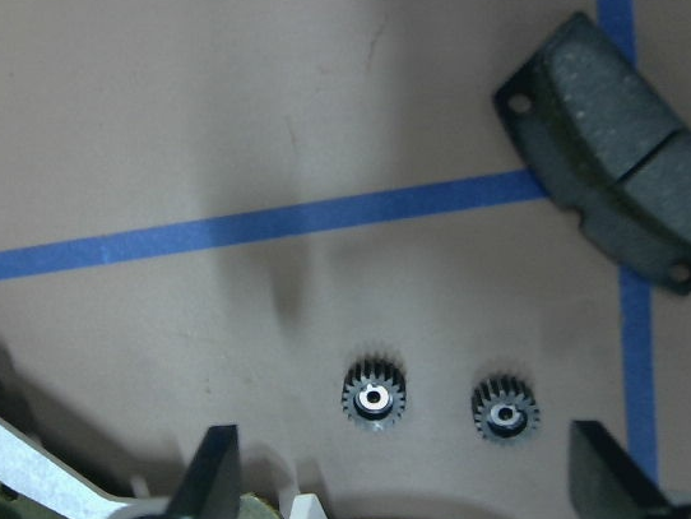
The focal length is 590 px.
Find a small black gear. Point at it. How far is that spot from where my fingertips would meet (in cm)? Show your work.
Where the fingertips would meet: pixel (401, 440), depth ≈ 16.0 cm
Small black gear: pixel (372, 398), depth ≈ 20.4 cm
Ahead = object depth − fingertip depth = 20.4 − 16.0 = 4.4 cm
Right of the fingertips ≈ -0.6 cm
Down from the fingertips ≈ 0.1 cm
Total distance = √(ahead² + right² + down²) = √(4.4² + (-0.6)² + 0.1²) = 4.4 cm
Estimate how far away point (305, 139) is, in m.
0.186
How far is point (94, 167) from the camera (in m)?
0.193
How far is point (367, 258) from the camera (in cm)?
19.5
